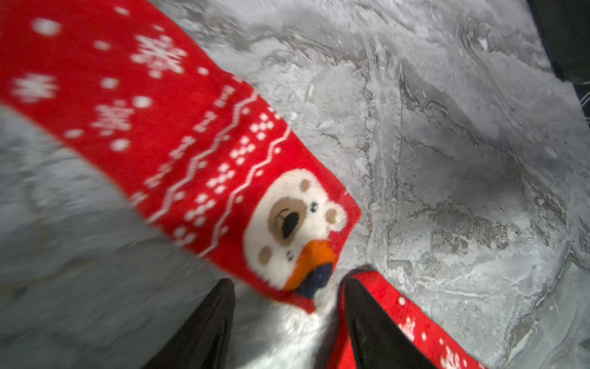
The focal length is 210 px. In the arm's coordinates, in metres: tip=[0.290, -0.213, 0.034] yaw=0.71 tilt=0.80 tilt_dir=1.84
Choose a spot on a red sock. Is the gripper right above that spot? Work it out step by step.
Red sock: pixel (105, 73)
Spot straight below the gripper: (275, 281)
Error right in the image ~ -0.089 m
Error up in the image ~ 0.095 m
Image right, in the arm's axes = (cos(yaw), sin(yaw)) = (cos(0.71), sin(0.71)) = (0.758, 0.652)
Image up, in the arm's axes = (-sin(yaw), cos(yaw)) = (-0.652, 0.758)
Move = error right * image right + error up * image up = -0.089 * (0.758, 0.652) + 0.095 * (-0.652, 0.758) = (-0.129, 0.014) m
Goal = tip + move = (0.290, -0.213) + (-0.129, 0.014) = (0.161, -0.199) m
Distance to move = sqrt((-0.129)**2 + 0.014**2) = 0.130 m
Lined up (within 0.02 m)? 0.130 >= 0.02, so no
